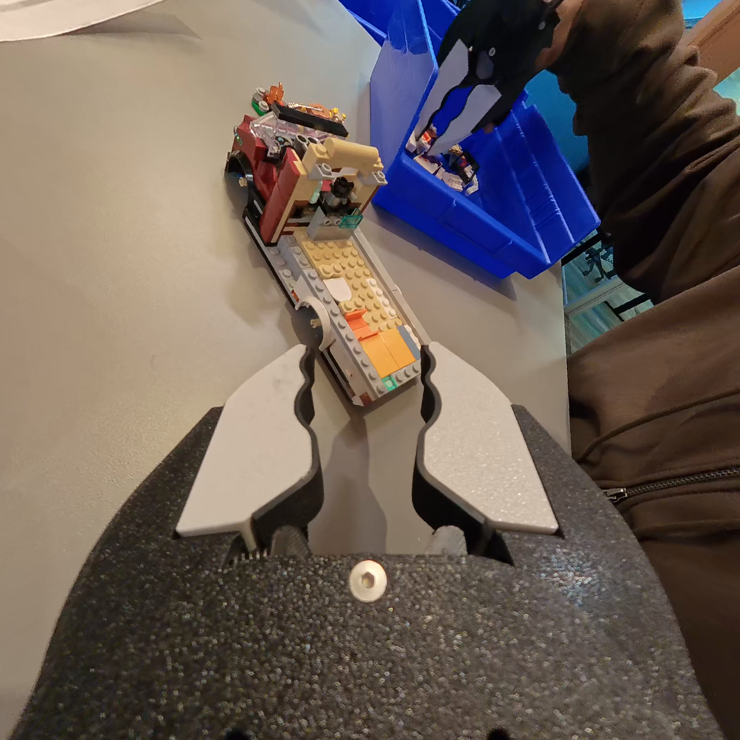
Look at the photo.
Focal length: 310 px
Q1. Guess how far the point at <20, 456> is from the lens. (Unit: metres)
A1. approx. 0.102m

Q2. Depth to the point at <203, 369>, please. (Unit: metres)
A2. approx. 0.145m

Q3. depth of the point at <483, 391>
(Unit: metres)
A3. approx. 0.097m

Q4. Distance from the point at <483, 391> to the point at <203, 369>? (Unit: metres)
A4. approx. 0.123m

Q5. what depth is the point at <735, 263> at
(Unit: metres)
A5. approx. 0.310m

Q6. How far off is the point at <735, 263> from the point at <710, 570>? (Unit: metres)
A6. approx. 0.309m

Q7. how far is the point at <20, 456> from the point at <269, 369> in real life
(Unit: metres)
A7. approx. 0.085m

